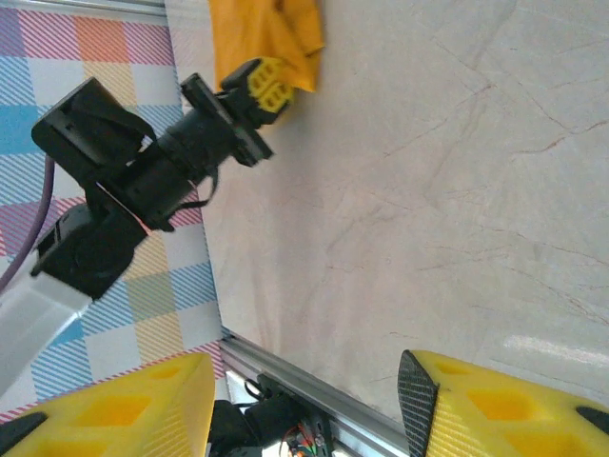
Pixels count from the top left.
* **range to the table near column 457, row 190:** 26.4 centimetres
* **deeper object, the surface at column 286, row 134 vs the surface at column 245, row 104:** the surface at column 286, row 134
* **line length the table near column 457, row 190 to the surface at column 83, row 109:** 28.6 centimetres
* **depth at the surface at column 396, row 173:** 30.9 centimetres
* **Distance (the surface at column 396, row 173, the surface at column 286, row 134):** 17.4 centimetres
